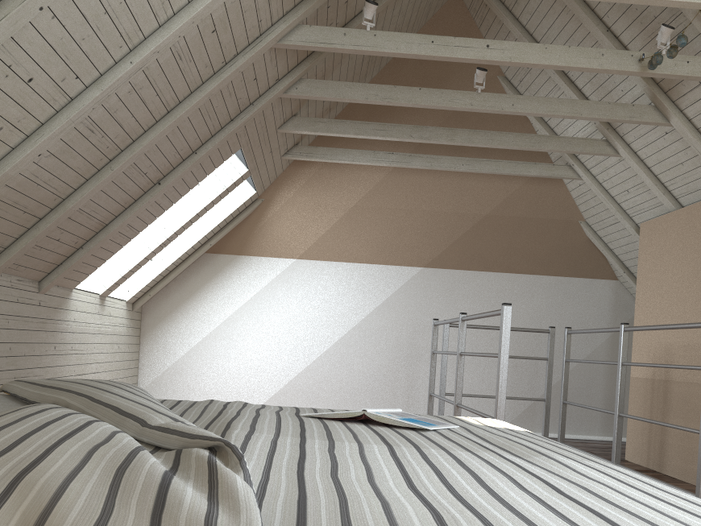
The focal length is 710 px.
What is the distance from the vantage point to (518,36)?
4.41 m

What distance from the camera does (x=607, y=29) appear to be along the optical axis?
3.76 m

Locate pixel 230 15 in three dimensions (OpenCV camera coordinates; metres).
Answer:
(-0.43, -0.89, 2.70)

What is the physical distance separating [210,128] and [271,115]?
604 millimetres

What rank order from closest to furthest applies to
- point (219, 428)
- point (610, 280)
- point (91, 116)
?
point (219, 428), point (91, 116), point (610, 280)

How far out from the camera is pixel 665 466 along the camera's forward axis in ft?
13.2

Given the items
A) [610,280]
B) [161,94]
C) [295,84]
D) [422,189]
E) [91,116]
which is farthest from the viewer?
[610,280]

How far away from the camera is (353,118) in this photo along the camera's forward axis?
5094mm

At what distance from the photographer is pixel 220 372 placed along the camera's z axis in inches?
217

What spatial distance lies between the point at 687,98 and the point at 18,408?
3511 mm

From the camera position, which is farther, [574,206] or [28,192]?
[574,206]

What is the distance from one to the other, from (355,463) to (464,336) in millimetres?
2568

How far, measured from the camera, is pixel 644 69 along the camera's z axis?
3181mm

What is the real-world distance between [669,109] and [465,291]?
231 cm

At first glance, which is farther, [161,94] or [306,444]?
[161,94]

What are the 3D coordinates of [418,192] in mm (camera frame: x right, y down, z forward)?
(504, -517, 5374)

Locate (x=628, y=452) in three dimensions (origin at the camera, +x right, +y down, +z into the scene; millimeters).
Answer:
(1798, 1218, 4482)

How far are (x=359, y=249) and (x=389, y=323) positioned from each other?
0.63 m

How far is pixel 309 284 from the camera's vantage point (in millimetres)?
5629

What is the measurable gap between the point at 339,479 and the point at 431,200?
15.4 ft

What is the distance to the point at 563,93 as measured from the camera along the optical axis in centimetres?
452

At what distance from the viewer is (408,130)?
4339 millimetres

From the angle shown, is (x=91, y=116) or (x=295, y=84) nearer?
(x=91, y=116)
